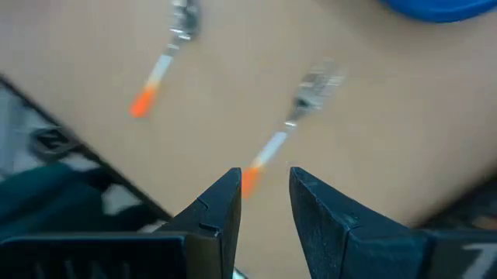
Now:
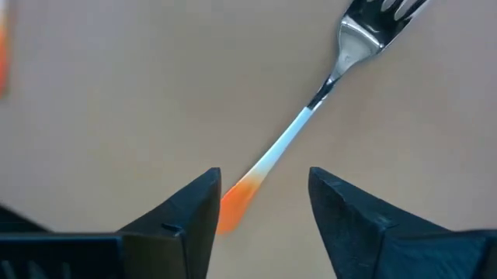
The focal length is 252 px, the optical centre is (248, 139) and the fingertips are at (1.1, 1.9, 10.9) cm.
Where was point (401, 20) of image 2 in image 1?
[325, 95]
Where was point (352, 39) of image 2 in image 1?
[303, 102]
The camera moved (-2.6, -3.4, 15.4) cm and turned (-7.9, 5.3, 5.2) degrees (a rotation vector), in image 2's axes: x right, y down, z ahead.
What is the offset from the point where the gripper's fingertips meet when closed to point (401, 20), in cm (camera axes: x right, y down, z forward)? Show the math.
Match in image 1: (325, 95)
Lens distortion: small
Corrected for the turn = (325, 95) rotated by (7.9, -5.3, -5.2) degrees = (297, 54)
Shift in x = 297 − 401 = -104 px
Pixels from centre = 297 − 248 = 49 px
Depth = (focal length × move right − pixels from centre × move ahead) ÷ shift = (252 × (-2.6) − 49 × 15.4) ÷ (-104) = (-655.2 − 754.6) ÷ (-104) = -1409.8 ÷ (-104) = 13.6 cm
Right of the camera ≈ 8.4 cm
Down from the camera ≈ -6.5 cm
From the fingertips = (right, down, depth) − fingertips = (8.4, -6.5, 13.6) − (1.1, 1.9, 10.9) = (7.3, -8.4, 2.7) cm
Between the fingers? no
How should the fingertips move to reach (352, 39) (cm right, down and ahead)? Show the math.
Match in image 1: (303, 102)
Lens distortion: small
Corrected for the turn = (303, 102) rotated by (7.9, -5.3, -5.2) degrees = (275, 62)
Shift in x = 275 − 352 = -77 px
Pixels from centre = 275 − 248 = 27 px
Depth = (focal length × move right − pixels from centre × move ahead) ÷ shift = (252 × (-2.6) − 27 × 15.4) ÷ (-77) = (-655.2 − 415.8) ÷ (-77) = -1071 ÷ (-77) = 13.9 cm
Right of the camera = (x − centre x) × depth ÷ focal length = (352 − 248) × 13.9 ÷ 252 = 5.7 cm
Down from the camera = (y − centre y) × depth ÷ focal length = (39 − 139) × 13.9 ÷ 252 = -5.5 cm
From the fingertips = (right, down, depth) − fingertips = (5.7, -5.5, 13.9) − (1.1, 1.9, 10.9) = (4.6, -7.4, 3.0) cm
Between the fingers? no
